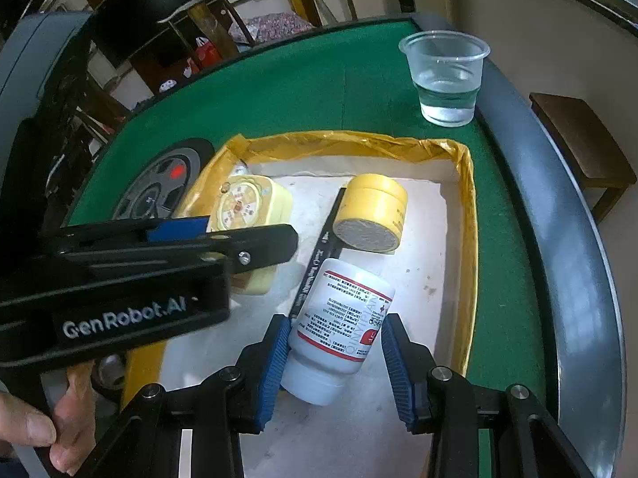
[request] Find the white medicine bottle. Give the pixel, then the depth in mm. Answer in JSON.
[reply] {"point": [341, 330], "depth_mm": 102}
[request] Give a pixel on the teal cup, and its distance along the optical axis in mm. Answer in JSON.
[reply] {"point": null, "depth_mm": null}
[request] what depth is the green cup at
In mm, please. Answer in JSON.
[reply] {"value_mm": null}
